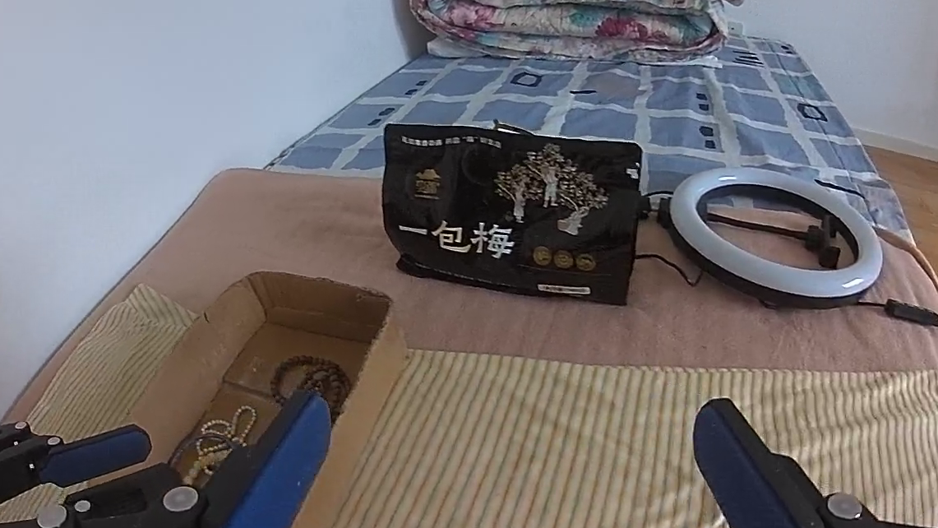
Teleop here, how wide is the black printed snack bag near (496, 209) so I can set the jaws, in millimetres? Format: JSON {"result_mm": 146}
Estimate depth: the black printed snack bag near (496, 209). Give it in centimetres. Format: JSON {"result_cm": 45.0}
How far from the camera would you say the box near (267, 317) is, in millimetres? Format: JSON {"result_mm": 452}
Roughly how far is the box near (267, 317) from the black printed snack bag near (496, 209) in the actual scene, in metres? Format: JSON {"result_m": 0.245}
